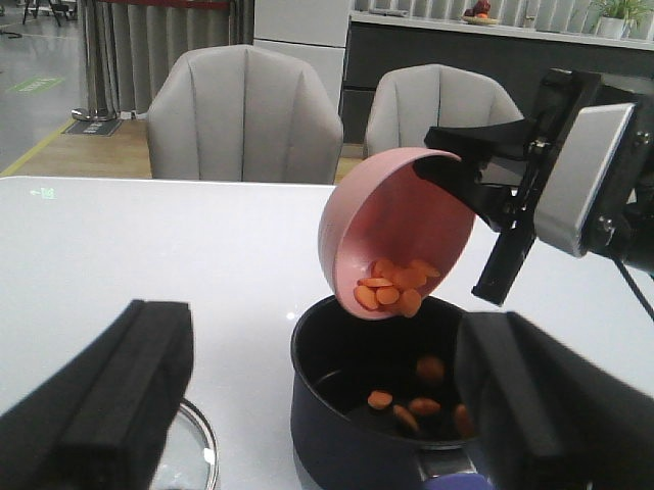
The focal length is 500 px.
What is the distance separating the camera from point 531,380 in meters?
0.08

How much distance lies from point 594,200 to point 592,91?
12.1 centimetres

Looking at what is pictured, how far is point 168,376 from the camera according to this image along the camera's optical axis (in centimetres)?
8.3

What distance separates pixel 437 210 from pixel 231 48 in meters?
1.10

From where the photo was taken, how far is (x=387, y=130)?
1.28 meters

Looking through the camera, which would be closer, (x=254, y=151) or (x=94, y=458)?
(x=94, y=458)

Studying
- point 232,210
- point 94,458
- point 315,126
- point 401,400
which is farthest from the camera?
point 315,126

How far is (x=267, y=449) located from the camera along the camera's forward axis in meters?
0.39

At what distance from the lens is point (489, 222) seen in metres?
0.32

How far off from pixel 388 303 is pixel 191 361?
278 mm

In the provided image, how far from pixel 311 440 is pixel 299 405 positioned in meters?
0.02

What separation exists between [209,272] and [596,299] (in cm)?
49.0

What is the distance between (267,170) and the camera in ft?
4.41

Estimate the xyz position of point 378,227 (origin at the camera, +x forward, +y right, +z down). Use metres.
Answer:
(0.389, 0.040, 0.004)

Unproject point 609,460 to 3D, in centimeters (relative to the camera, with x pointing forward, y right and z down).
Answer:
(6.8, 3.8, 3.2)

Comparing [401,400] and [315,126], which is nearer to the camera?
[401,400]

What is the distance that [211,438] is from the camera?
0.38 meters

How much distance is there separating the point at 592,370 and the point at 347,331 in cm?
37.7

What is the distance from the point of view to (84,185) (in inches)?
31.58

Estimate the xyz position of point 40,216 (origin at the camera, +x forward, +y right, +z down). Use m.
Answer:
(0.694, -0.394, -0.007)

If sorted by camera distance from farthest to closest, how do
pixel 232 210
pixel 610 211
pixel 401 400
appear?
pixel 232 210, pixel 401 400, pixel 610 211

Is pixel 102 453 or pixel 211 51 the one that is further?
pixel 211 51

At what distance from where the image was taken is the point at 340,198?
0.32 m
